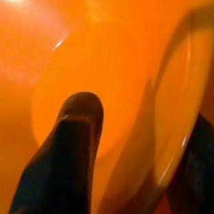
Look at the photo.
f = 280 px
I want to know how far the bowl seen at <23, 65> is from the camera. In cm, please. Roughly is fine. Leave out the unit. 21
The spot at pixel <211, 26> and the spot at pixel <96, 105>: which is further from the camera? spot at pixel <96, 105>
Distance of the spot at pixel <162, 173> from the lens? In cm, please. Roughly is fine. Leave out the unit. 7
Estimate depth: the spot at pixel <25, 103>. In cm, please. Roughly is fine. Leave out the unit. 21
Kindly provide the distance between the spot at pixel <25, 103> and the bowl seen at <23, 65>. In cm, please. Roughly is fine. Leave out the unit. 3
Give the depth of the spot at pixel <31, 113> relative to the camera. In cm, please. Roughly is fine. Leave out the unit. 21
